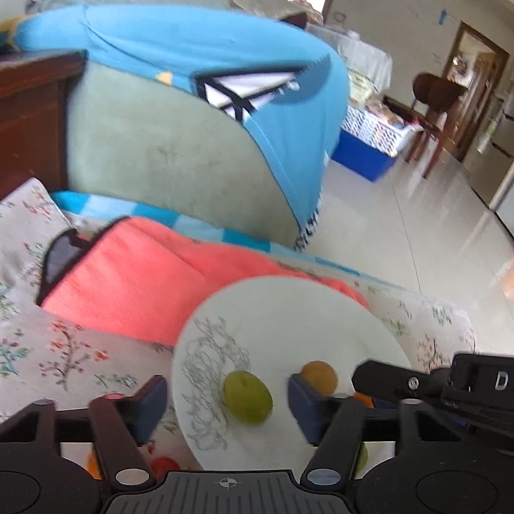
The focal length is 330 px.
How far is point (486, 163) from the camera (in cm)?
219.0
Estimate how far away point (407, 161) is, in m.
2.155
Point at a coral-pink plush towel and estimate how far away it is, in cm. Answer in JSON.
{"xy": [142, 278], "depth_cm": 25.0}
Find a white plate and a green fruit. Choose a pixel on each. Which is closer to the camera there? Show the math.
White plate: at (266, 327), depth ≈ 26.0 cm
Green fruit: at (246, 396), depth ≈ 19.9 cm
Comparison: 19.9 < 26.0
Answer: green fruit
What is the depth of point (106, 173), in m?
0.371
